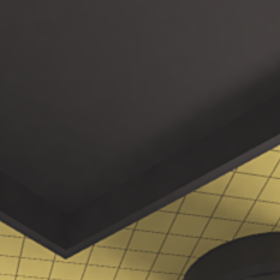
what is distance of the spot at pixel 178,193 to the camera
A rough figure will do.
around 10 in

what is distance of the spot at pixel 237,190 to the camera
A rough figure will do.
around 11 in

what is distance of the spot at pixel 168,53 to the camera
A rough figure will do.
around 9 in

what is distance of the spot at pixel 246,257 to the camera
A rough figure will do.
around 12 in

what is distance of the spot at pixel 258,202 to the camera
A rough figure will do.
around 11 in

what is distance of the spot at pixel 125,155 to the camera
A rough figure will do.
around 10 in

